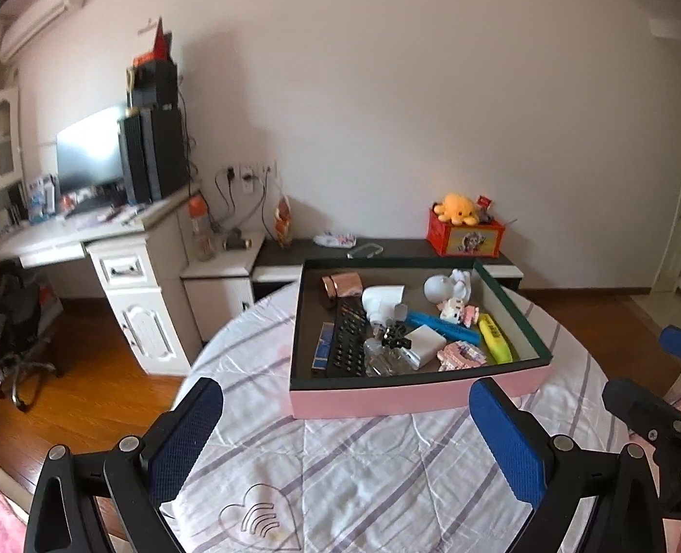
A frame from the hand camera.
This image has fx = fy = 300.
At which pixel can you see the pink-sided box, and how far away, in meters?

<414, 399>, 0.26 meters

Could you estimate how far the yellow highlighter is from the camera?

0.34 meters

